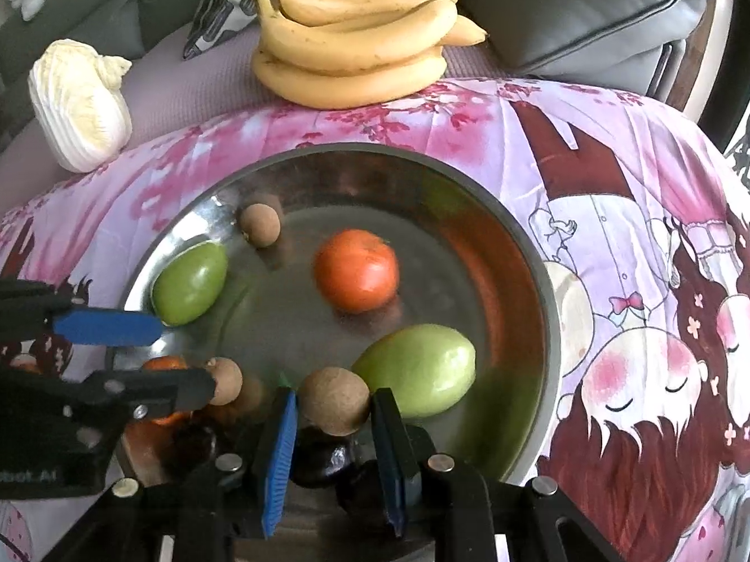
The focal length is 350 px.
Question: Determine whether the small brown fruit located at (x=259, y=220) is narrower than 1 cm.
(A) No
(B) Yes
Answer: A

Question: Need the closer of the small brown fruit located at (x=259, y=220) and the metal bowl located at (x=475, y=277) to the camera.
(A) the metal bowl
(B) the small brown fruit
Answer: A

